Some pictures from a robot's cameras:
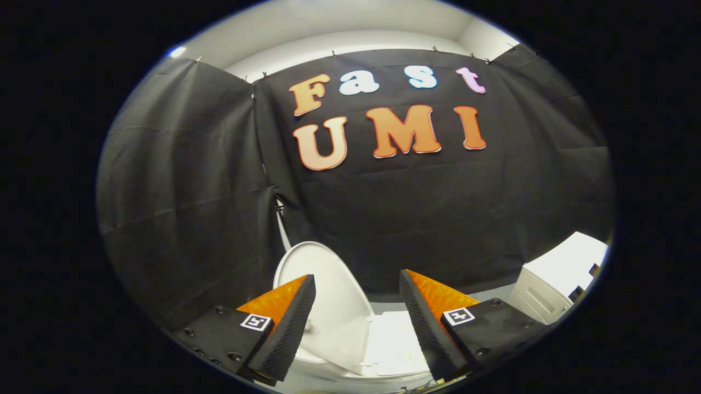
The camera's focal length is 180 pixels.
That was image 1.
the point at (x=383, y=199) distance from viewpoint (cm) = 106.3
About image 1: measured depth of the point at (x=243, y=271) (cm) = 81.6
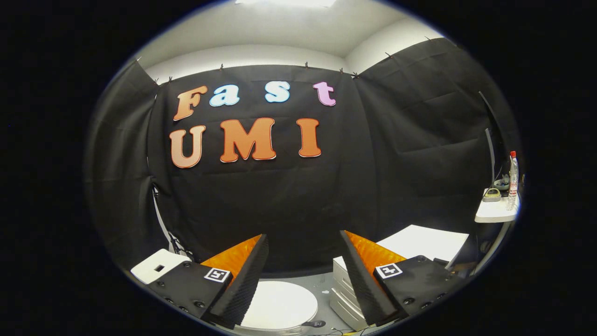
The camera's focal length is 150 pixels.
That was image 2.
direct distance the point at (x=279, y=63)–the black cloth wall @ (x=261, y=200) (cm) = 145.9
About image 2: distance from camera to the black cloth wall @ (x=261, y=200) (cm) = 105.0
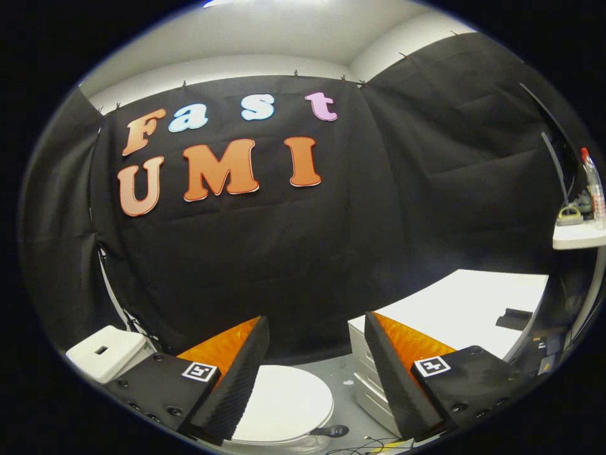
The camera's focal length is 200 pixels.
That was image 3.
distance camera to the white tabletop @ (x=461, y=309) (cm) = 37.6
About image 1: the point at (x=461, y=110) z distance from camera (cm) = 80.7
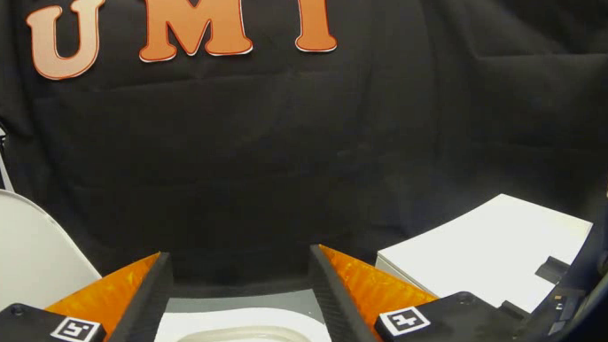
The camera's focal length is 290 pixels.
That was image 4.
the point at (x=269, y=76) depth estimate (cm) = 97.7
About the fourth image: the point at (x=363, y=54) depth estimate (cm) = 104.7
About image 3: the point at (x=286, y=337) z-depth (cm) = 116.2
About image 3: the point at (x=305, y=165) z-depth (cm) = 107.8
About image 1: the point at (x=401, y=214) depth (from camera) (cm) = 106.3
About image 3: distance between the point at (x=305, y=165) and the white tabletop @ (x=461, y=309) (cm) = 104.3
